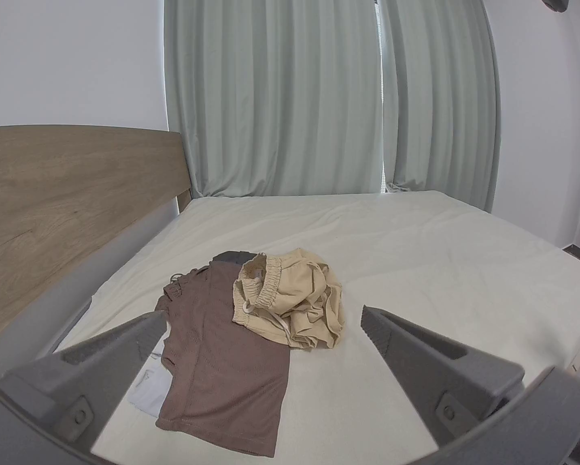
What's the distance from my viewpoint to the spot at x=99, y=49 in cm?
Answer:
42 cm
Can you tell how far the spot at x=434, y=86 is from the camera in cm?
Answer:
126 cm
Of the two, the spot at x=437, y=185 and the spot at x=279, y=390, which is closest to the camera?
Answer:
the spot at x=279, y=390
